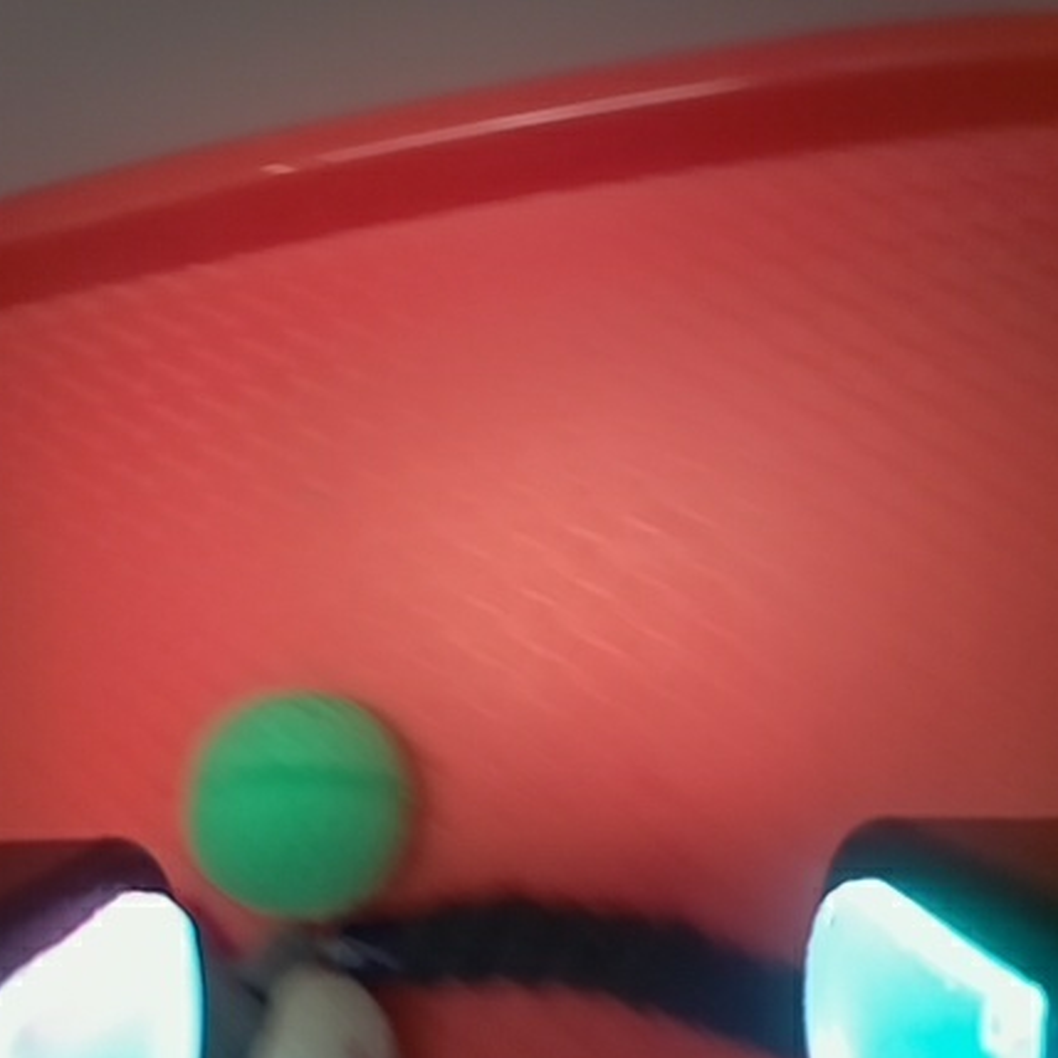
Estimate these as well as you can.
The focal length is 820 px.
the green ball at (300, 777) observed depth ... 135 millimetres.
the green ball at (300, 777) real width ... 38 millimetres.
